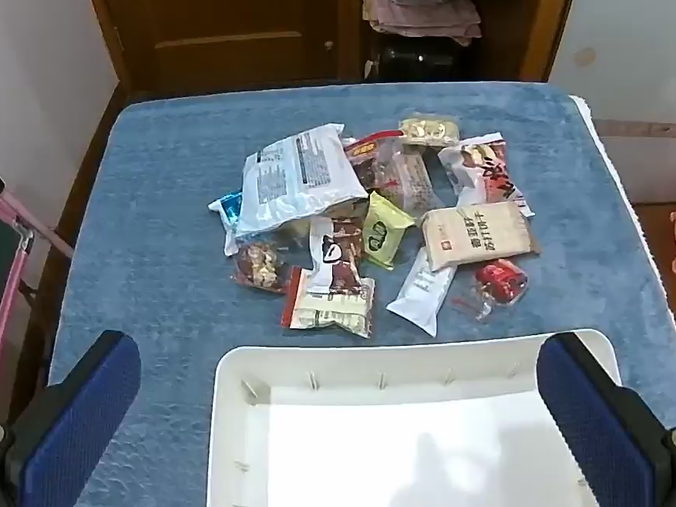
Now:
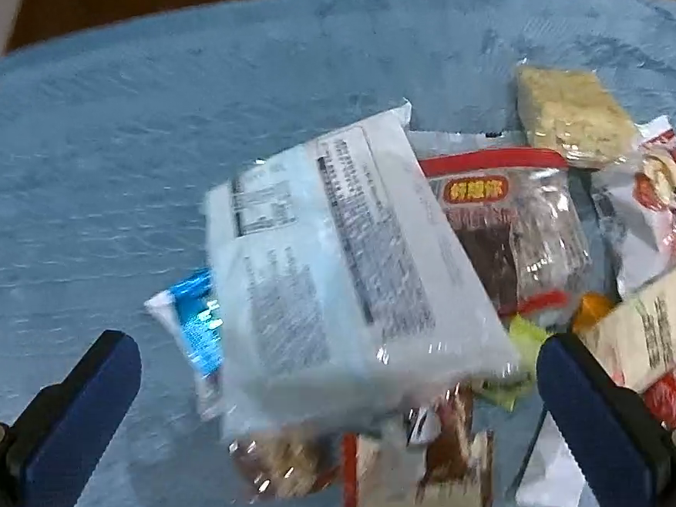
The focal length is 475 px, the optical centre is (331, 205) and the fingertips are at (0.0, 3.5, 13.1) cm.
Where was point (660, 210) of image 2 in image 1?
[474, 167]
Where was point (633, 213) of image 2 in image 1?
[464, 174]
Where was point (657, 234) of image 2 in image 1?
[475, 180]
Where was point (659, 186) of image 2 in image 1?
[474, 156]
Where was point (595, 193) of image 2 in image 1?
[446, 170]
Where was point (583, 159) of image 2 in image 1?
[422, 140]
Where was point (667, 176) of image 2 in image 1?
[480, 152]
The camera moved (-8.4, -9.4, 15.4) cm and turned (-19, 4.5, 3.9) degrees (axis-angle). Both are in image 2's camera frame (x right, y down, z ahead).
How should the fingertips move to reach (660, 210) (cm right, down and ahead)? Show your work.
In image 1: (474, 167)
Lens distortion: too large to triangulate
Estimated depth ≈ 22.4 cm
Right of the camera ≈ 18.7 cm
Down from the camera ≈ 0.3 cm
From the fingertips = (right, down, depth) - fingertips = (18.7, 0.3, 22.4) - (0.0, 3.5, 13.1) = (18.7, -3.2, 9.3) cm
Between the fingers? no
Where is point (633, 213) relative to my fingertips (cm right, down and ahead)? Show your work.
In image 1: (464, 174)
Lens distortion: too large to triangulate
Estimated depth ≈ 23.1 cm
Right of the camera ≈ 17.1 cm
Down from the camera ≈ 0.5 cm
From the fingertips = (right, down, depth) - fingertips = (17.1, 0.5, 23.1) - (0.0, 3.5, 13.1) = (17.1, -3.0, 10.0) cm
Between the fingers? no
